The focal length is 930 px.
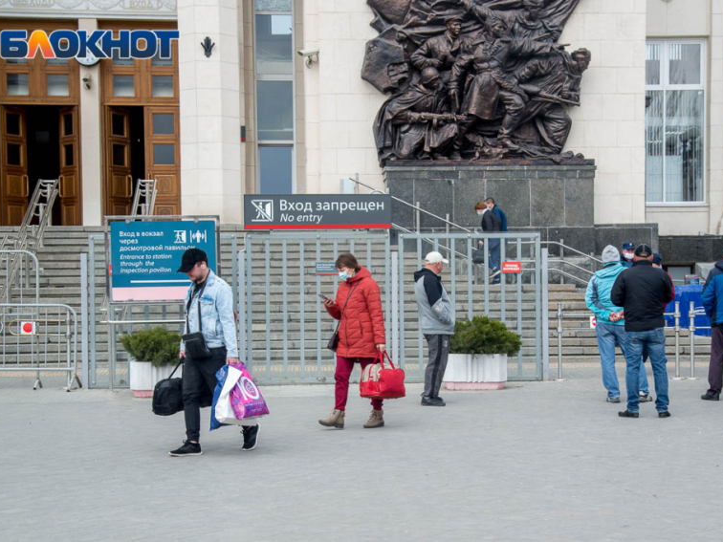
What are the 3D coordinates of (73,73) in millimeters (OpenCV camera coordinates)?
(-7821, -5370, 25422)

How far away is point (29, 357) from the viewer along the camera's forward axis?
1483 cm

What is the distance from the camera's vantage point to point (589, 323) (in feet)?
54.8

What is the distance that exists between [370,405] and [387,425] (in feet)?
5.29

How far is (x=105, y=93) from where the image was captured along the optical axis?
2530 cm

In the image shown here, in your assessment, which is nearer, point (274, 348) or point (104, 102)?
point (274, 348)

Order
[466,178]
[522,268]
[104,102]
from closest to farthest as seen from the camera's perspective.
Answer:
[522,268] < [466,178] < [104,102]

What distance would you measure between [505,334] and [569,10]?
41.2ft

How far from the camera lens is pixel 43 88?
25.4 metres

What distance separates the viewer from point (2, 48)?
78.9 ft

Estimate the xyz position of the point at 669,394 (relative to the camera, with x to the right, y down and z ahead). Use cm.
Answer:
(388, 155, 1165)

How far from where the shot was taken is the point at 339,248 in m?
13.6

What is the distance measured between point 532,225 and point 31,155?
15.4m

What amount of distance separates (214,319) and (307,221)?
5969 mm

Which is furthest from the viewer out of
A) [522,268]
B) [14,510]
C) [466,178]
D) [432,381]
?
[466,178]

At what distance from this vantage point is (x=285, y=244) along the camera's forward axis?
43.5 feet

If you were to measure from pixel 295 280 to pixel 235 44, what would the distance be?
9.91m

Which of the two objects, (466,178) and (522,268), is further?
(466,178)

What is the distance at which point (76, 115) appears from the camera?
83.3 feet

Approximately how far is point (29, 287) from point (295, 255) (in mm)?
5983

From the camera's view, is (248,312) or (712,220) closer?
(248,312)

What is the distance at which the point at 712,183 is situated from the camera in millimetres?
24529

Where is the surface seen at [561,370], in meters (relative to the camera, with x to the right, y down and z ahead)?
(3.02, 1.50, 13.99)
